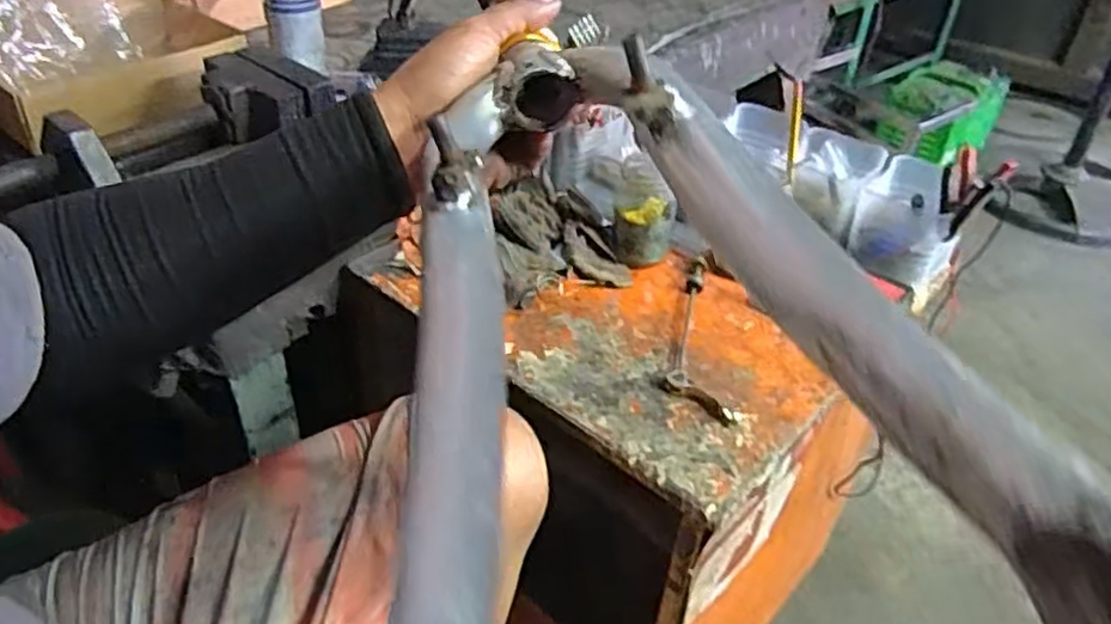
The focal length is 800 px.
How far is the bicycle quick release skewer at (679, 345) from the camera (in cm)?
73.3
